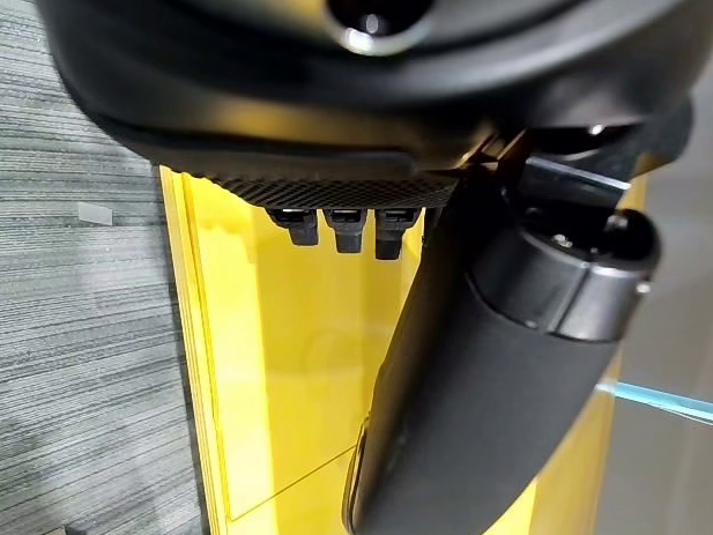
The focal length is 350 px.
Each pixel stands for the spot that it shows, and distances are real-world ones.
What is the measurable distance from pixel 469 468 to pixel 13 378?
2.090 feet

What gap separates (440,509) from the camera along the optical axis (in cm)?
9.4

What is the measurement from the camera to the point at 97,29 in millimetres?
46

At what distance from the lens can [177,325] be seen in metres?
0.61

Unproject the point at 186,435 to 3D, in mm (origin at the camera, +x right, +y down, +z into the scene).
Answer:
(-308, 305, 648)

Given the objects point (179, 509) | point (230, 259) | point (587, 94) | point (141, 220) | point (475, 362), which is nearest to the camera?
point (587, 94)

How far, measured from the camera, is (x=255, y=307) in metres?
0.50

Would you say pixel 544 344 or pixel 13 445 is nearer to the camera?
pixel 544 344

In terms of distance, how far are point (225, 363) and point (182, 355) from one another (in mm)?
181

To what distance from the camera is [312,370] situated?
0.58m

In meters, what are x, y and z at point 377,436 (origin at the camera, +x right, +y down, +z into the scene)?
(0.006, 0.049, 0.101)

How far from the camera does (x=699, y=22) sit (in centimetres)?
3.8

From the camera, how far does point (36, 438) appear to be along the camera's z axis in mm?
506

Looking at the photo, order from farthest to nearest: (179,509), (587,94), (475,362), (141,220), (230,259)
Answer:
(179,509) → (141,220) → (230,259) → (475,362) → (587,94)

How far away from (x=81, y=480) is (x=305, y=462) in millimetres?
338

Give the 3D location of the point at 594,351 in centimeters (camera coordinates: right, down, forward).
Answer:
(4.6, 1.6, 6.5)

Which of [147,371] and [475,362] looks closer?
[475,362]

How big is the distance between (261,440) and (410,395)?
1.754 ft

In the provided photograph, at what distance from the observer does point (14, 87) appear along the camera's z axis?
451mm

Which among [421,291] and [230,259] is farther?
[230,259]

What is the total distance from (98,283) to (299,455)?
0.41 m

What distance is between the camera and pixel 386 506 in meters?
0.10

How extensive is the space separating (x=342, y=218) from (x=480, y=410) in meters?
0.10
